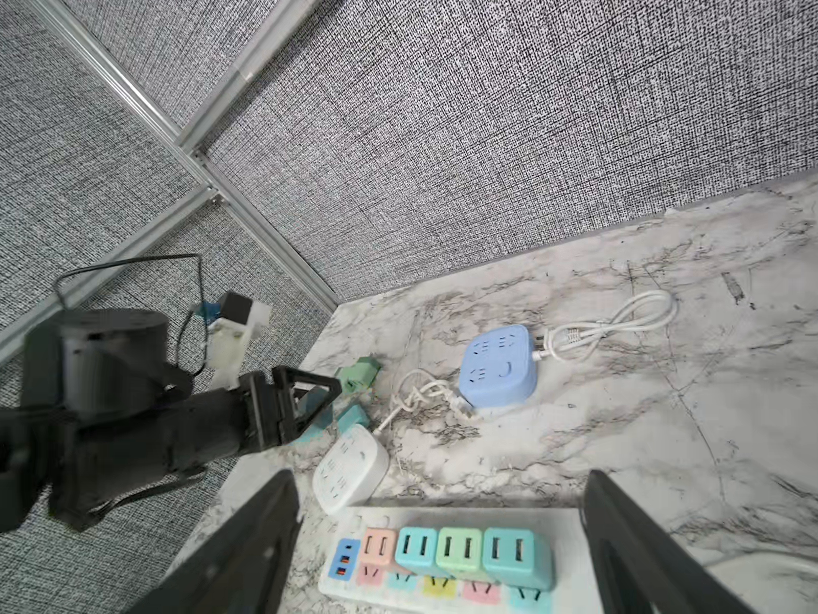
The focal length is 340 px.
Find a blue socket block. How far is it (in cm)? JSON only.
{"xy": [516, 551], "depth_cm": 24.8}
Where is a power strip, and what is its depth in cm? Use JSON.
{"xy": [414, 593], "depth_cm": 31.4}
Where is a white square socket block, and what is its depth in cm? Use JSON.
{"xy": [353, 467], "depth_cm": 46.6}
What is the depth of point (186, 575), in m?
0.062
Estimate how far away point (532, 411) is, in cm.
40.5
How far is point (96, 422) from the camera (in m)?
0.230
